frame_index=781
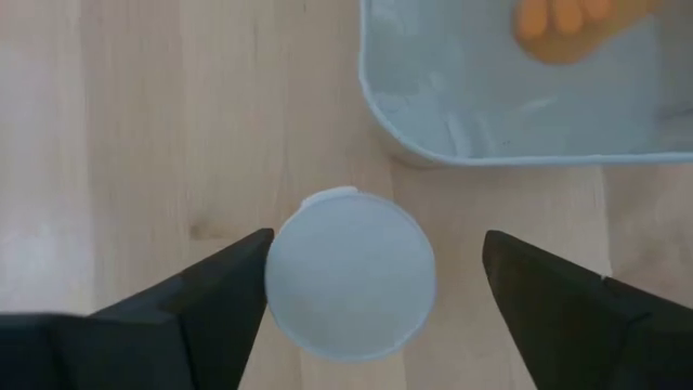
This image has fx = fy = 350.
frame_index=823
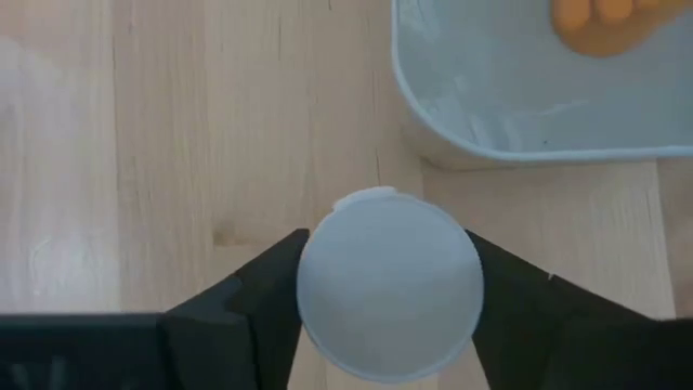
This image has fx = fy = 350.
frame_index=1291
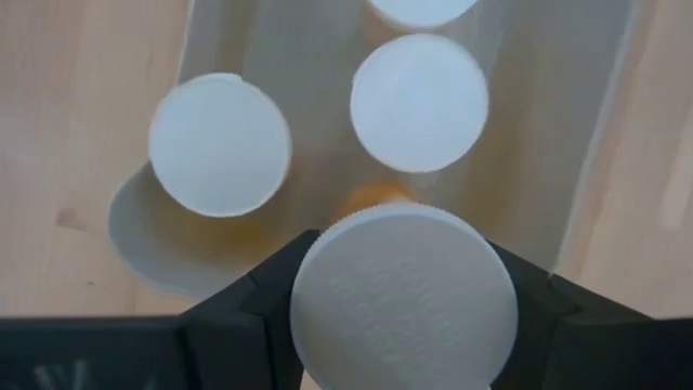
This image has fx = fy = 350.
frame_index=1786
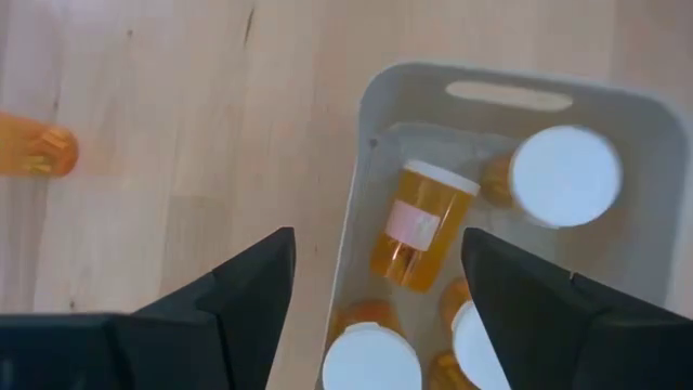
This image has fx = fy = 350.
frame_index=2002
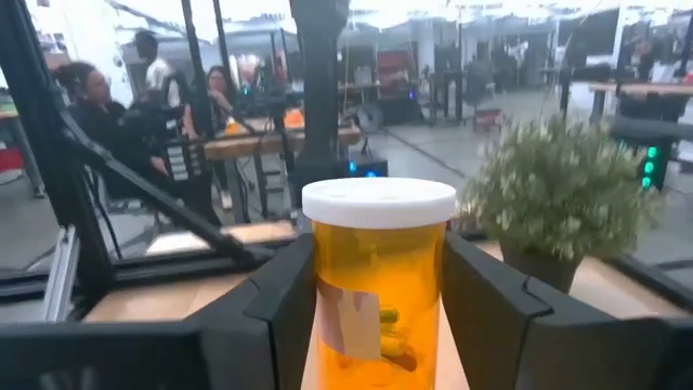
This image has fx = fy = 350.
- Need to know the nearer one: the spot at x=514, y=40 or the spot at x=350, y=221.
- The spot at x=350, y=221
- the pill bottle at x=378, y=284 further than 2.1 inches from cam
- Yes
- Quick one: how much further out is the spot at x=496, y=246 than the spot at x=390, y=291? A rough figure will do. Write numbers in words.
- Eighteen inches
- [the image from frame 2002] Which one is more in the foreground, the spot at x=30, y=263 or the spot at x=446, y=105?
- The spot at x=30, y=263
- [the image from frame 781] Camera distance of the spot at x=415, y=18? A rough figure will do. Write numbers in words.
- Six inches
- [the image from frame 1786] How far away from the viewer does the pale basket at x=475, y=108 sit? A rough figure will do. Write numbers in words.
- Eight inches
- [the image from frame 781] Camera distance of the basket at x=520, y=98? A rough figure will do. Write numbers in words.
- Six inches
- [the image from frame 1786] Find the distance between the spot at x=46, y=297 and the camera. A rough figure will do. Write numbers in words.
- Ten inches
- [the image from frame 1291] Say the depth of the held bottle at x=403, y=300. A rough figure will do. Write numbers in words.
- Three inches
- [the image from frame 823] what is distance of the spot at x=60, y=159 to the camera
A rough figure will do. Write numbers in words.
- Seven inches
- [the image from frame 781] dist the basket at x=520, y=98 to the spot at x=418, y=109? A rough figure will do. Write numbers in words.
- Two inches
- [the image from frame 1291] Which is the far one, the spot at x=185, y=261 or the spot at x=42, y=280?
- The spot at x=42, y=280
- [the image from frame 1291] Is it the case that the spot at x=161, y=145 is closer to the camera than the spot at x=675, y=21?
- Yes
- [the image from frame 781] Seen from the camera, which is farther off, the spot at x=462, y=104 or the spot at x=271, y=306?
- The spot at x=462, y=104
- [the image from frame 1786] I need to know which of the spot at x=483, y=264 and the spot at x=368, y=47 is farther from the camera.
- The spot at x=368, y=47
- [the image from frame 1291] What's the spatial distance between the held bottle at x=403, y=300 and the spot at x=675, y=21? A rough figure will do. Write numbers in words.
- Nine inches
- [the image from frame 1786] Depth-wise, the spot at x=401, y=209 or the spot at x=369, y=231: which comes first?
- The spot at x=401, y=209
